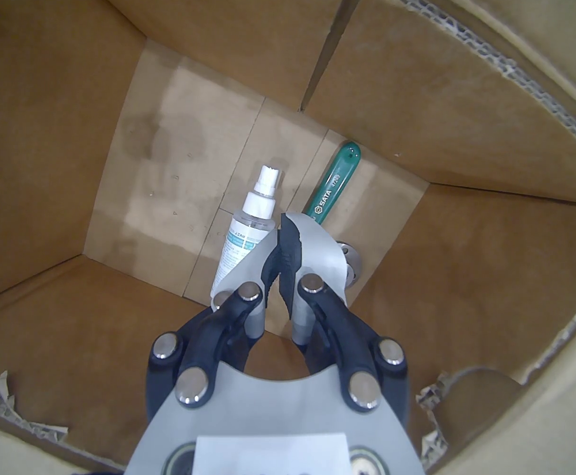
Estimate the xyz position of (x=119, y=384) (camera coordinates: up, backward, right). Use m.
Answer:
(-0.099, -0.144, -0.113)

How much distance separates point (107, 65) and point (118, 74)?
0.014 m

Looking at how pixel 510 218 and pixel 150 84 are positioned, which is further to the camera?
pixel 150 84

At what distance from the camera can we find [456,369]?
0.417 ft

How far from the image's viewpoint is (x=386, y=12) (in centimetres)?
6.2

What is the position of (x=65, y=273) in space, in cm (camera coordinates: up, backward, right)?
(-3.4, -19.6, -20.6)

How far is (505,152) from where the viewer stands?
10.1cm

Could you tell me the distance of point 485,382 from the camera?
0.112 m

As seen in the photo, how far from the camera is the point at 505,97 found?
70 millimetres

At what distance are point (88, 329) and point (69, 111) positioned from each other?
6.37 inches

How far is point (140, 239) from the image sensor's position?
8.96 inches

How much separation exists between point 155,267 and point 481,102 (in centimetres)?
27.8

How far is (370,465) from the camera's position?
0.155 ft

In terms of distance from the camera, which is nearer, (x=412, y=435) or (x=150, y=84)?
(x=412, y=435)

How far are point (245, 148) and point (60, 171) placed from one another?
0.478 ft

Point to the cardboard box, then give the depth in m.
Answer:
(59, 132), 0.145 m

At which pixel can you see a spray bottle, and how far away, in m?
(251,231), 0.202 m

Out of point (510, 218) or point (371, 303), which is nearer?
point (510, 218)

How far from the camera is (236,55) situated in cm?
13.8
